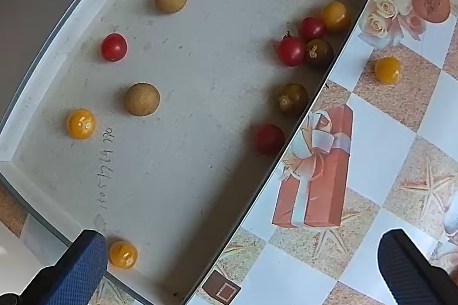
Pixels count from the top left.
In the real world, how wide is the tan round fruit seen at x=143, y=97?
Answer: 1.1 inches
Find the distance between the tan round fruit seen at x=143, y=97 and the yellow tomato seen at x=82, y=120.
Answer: 2.2 inches
